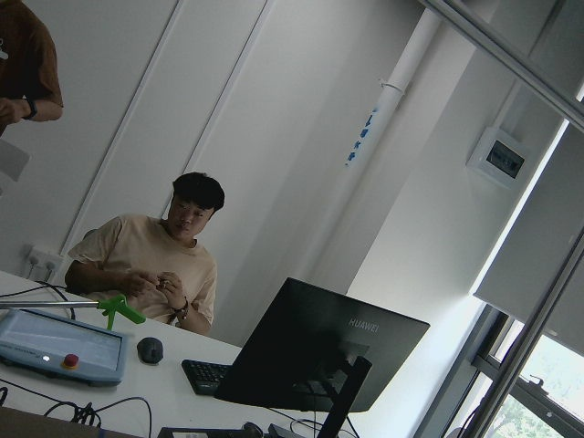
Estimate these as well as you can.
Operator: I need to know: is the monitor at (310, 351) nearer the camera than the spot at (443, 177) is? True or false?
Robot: true
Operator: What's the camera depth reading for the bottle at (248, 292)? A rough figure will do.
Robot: There isn't a bottle in this view.
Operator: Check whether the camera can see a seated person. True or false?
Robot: true
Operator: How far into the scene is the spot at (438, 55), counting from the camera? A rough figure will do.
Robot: around 2.4 metres
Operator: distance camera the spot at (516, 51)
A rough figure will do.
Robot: around 0.8 metres
